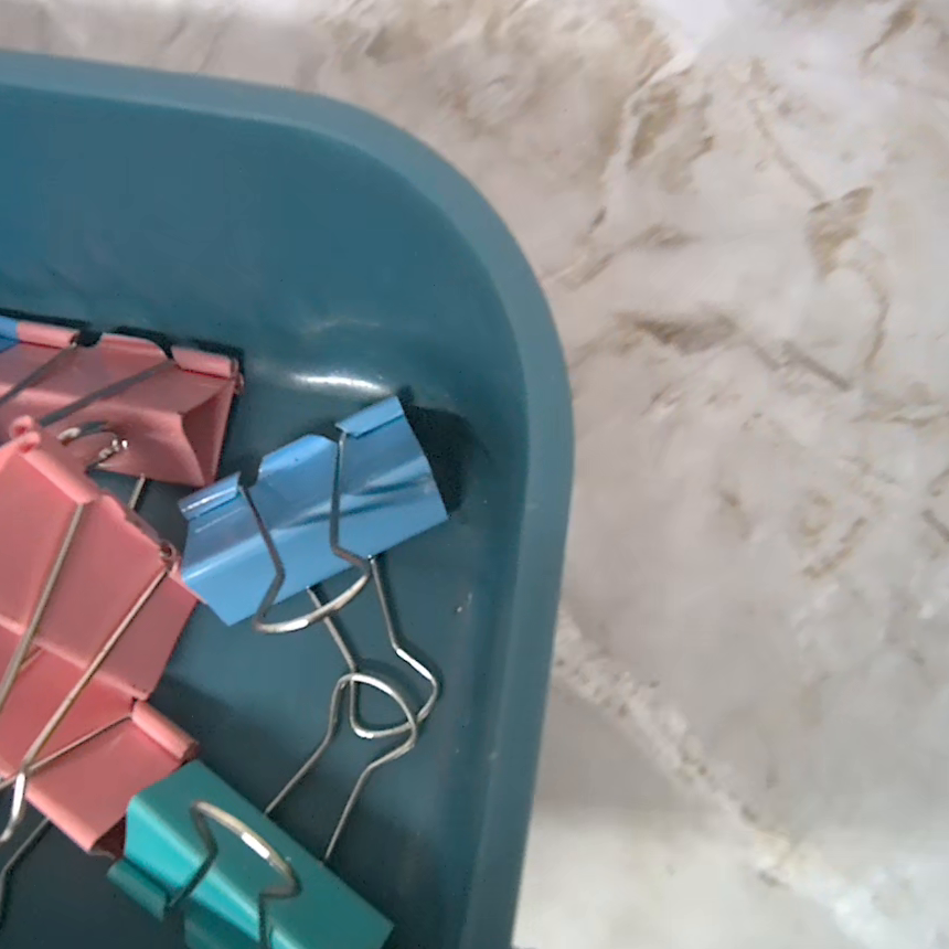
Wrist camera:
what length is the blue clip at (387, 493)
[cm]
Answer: 5.0
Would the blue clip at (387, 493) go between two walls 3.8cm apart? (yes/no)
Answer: Yes.
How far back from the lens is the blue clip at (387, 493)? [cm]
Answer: 14.3
